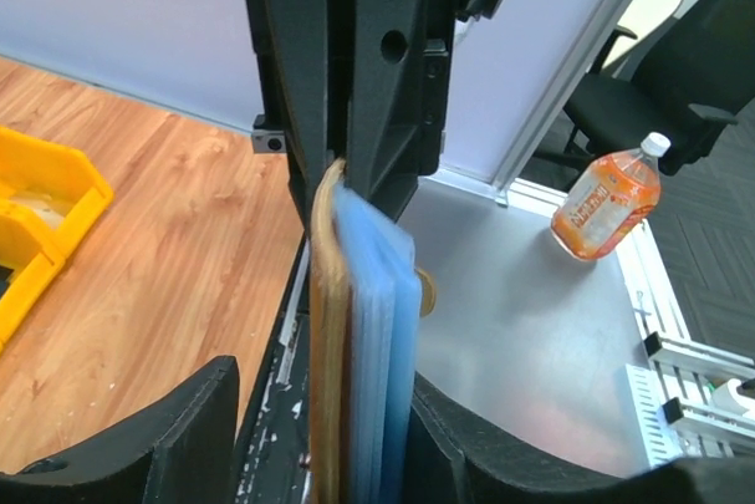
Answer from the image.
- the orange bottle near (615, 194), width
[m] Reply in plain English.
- The physical width of the orange bottle near (615, 194) comes out to 0.106 metres.
